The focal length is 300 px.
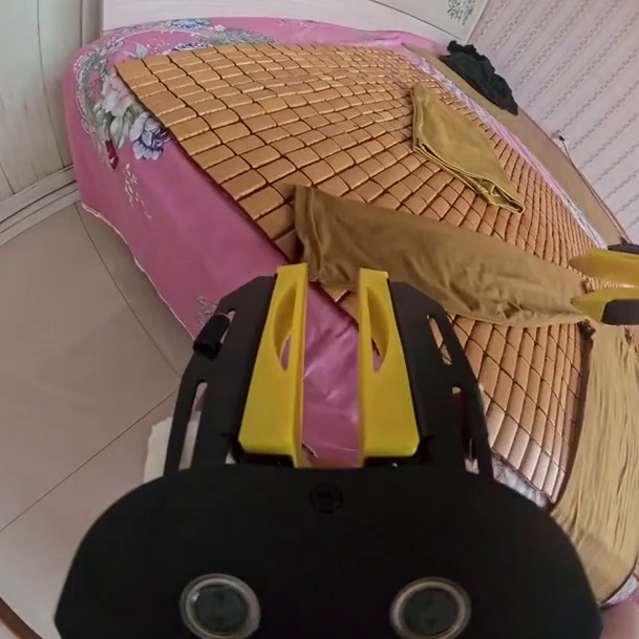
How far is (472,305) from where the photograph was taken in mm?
310

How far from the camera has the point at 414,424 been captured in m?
0.069

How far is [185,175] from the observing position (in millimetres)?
252

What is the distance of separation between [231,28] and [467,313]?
67.9 cm

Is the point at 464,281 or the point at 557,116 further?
the point at 557,116

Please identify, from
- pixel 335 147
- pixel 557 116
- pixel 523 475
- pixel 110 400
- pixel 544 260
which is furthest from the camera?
pixel 557 116

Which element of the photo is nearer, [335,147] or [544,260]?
[335,147]

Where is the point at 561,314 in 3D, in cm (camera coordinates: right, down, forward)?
(39.8, 0.8, 38.9)

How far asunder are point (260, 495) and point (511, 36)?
2.309 metres

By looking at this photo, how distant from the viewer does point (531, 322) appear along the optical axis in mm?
344

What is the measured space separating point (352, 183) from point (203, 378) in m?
0.300

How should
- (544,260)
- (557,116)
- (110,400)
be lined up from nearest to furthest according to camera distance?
(544,260), (110,400), (557,116)

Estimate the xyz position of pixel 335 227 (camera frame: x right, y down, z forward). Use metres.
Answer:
(0.015, -0.090, 0.280)

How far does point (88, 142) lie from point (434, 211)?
1.838 ft

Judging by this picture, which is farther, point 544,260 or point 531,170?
point 531,170

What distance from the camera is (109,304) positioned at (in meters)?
0.669

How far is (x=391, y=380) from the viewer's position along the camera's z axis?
3.07 inches

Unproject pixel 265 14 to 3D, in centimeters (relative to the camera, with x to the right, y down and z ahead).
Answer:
(-14.7, -71.4, 45.1)

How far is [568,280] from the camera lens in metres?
0.455

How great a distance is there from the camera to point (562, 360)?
1.136ft

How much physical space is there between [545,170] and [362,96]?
83.3 cm

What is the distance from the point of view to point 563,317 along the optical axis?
38.9 cm

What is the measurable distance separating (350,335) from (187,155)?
0.236 m
